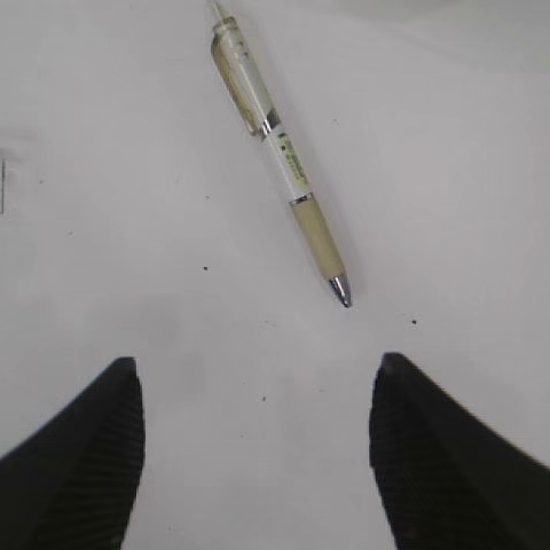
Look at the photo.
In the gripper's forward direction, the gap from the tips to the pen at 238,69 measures 156 mm.
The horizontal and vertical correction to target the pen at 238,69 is 4 mm to the left and 45 mm up.
